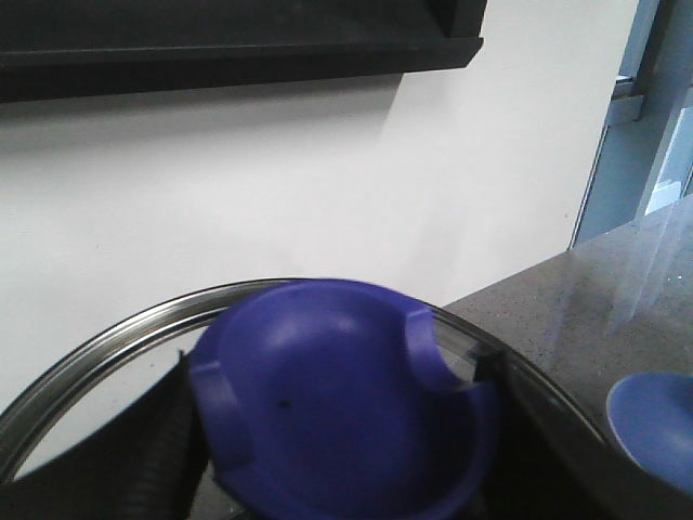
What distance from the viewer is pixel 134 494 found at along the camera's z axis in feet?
0.233

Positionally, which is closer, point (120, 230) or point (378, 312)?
point (378, 312)

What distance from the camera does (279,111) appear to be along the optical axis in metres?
0.403

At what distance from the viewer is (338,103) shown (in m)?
0.436

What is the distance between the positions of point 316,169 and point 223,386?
0.360 meters

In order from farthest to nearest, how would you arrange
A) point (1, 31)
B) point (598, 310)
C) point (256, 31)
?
1. point (598, 310)
2. point (256, 31)
3. point (1, 31)

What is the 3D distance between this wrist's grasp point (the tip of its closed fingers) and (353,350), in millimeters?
9

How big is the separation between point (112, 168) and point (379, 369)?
28.2 cm

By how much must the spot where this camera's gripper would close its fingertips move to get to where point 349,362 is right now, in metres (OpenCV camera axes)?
(0.001, -0.006, 0.002)

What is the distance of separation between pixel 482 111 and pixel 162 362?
1.531 ft

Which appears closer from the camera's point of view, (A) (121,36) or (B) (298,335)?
(B) (298,335)

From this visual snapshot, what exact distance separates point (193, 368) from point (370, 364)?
1.52 inches

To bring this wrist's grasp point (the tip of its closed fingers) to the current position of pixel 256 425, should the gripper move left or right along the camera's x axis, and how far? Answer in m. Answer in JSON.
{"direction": "left", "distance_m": 0.017}

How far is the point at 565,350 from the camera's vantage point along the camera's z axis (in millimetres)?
603

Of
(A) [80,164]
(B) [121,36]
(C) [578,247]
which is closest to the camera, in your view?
(B) [121,36]

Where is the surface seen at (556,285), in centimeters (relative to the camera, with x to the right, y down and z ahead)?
(28.2, 6.3, 72.6)

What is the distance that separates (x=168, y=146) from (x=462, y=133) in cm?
31.2

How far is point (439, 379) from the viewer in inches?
4.43

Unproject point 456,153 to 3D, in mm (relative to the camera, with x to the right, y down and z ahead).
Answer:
(114, -89, 559)

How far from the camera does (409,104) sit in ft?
1.602

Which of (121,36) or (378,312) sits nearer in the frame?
(378,312)

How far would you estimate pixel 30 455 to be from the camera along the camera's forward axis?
144mm

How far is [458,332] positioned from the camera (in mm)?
194

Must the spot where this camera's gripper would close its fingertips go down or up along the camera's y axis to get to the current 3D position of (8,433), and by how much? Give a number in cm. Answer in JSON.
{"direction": "down", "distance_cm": 1.9}

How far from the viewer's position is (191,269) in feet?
1.325

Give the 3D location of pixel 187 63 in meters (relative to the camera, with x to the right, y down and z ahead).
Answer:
(-0.082, -0.090, 0.276)
